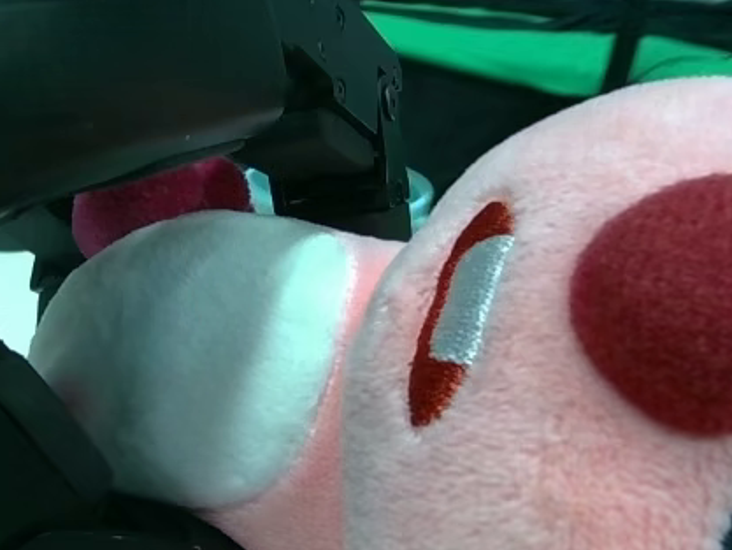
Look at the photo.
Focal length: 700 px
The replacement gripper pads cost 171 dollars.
<question>How far away from the viewer does the spot at x=269, y=468 sit? Don't use digits.</question>
<answer>nine centimetres</answer>
<question>Does the spot at x=209, y=285 appear closer to the camera than the spot at x=562, y=454 in this picture?</question>
<answer>no</answer>
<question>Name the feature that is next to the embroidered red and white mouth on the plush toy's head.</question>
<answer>a round dark red nose</answer>
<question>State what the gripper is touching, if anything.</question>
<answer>The gripper appears to be touching a soft pink and white plush toy.</answer>
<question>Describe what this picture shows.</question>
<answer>A close-up of a pink plush toy with a white belly lies among black robot parts, with a bright green area in the dark background.</answer>
<question>Is the gap between the camera and the doll at pixel x=606, y=464 smaller than 2.6 centimetres?</question>
<answer>no</answer>
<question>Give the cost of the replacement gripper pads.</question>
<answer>171 dollars</answer>
